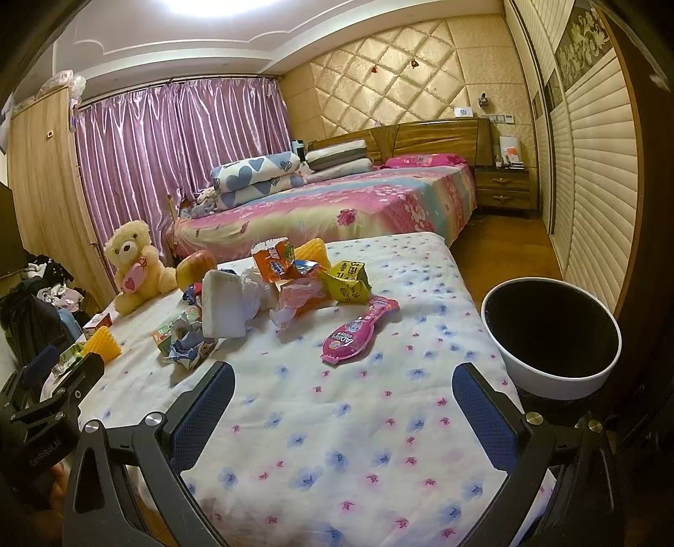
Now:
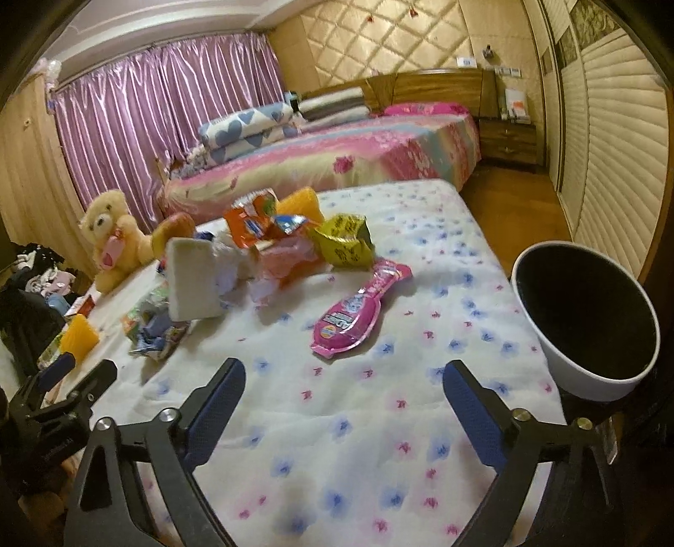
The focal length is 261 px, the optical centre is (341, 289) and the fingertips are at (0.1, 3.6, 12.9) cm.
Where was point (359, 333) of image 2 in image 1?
[358, 346]
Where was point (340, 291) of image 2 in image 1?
[343, 319]
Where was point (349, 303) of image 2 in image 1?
[350, 326]
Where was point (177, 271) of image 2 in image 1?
[213, 297]
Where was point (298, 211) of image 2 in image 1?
[310, 257]
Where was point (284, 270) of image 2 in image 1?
[300, 302]
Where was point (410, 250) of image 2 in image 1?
[399, 290]
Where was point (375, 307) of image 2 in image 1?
[370, 329]
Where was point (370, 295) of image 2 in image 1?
[367, 320]
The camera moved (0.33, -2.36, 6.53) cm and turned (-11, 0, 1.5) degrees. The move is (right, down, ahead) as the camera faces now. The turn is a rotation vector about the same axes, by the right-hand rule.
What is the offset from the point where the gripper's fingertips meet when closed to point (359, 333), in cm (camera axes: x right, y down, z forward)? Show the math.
Same point in image 1: (358, 346)
Lens distortion: small
With the camera's turn undone = (358, 346) rotated by (11, 0, -1.5) degrees = (358, 295)
Shift in y = 295 - 333 = -38 px
Pixels from centre = 295 - 289 = 6 px
Depth = (focal length × move down - pixels from centre × move ahead) / shift = (261 × (-2.36) - 6 × 6.53) / (-38) = (-615.96 - 39.18) / (-38) = -655.14 / (-38) = 17.2 cm
Right of the camera = (x - centre x) × depth / focal length = (359 - 341) × 17.2 / 261 = 1.2 cm
Down from the camera = (y - centre y) × depth / focal length = (333 - 289) × 17.2 / 261 = 2.9 cm
From the fingertips = (right, down, depth) - fingertips = (1.2, 2.9, 17.2) - (0.1, 3.6, 12.9) = (1.1, -0.7, 4.3) cm
Between the fingers? no
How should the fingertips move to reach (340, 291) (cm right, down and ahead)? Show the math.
Same point in image 1: (343, 319)
Lens distortion: small
With the camera's turn undone = (343, 319) rotated by (11, 0, -1.5) degrees = (343, 269)
Shift in y = 269 - 291 = -22 px
Pixels from centre = 269 - 289 = -20 px
Depth = (focal length × move down - pixels from centre × move ahead) / shift = (261 × (-2.36) - (-20) × 6.53) / (-22) = (-615.96 - (-130.6)) / (-22) = -485.36 / (-22) = 22.1 cm
Right of the camera = (x - centre x) × depth / focal length = (340 - 341) × 22.1 / 261 = -0.1 cm
Down from the camera = (y - centre y) × depth / focal length = (291 - 289) × 22.1 / 261 = 0.2 cm
From the fingertips = (right, down, depth) - fingertips = (-0.1, 0.2, 22.1) - (0.1, 3.6, 12.9) = (-0.2, -3.4, 9.2) cm
Between the fingers? no
